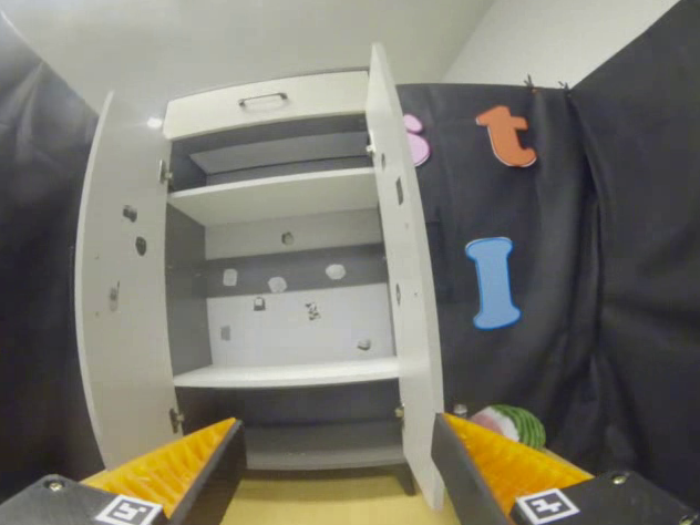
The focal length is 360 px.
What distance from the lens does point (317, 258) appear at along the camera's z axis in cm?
101.4

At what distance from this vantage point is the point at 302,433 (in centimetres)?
89.1

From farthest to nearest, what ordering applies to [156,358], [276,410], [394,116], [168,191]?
1. [276,410]
2. [168,191]
3. [156,358]
4. [394,116]

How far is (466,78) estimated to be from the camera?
7.498 feet

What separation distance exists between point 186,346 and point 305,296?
1.201ft

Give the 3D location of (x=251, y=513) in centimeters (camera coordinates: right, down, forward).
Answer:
(-21.5, 63.9, 59.2)

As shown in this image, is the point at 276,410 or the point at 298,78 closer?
the point at 298,78

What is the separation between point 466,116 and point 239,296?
105.4 centimetres

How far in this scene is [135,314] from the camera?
22.80 inches

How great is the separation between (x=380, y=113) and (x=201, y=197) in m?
0.447

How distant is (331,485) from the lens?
743mm

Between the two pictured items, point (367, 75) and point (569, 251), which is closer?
point (367, 75)

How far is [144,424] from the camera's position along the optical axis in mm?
513

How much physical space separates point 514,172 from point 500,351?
0.693 m

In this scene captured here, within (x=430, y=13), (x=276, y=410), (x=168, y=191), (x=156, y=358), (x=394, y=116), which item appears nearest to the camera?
(x=394, y=116)

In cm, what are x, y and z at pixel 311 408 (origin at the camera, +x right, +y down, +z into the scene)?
(-11.3, 50.2, 99.9)

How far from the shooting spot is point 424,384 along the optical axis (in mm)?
448

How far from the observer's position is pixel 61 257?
0.940m

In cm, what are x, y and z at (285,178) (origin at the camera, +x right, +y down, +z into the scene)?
(-13.4, -20.0, 72.1)

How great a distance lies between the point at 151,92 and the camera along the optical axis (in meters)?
2.335

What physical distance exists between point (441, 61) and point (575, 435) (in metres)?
3.195

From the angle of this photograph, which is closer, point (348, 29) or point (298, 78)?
point (298, 78)

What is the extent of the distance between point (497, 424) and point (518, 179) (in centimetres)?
88.8
